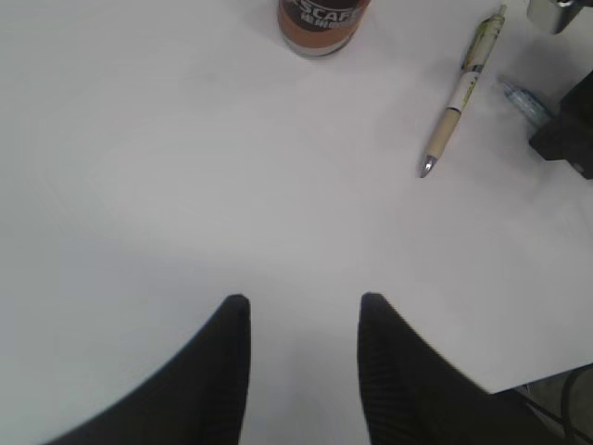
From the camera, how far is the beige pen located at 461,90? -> 0.339 m.
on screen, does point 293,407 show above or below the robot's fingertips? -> Below.
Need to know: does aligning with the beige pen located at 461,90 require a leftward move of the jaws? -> No.
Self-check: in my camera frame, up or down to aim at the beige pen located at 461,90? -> Up.
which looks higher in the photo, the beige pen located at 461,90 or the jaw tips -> The beige pen located at 461,90.
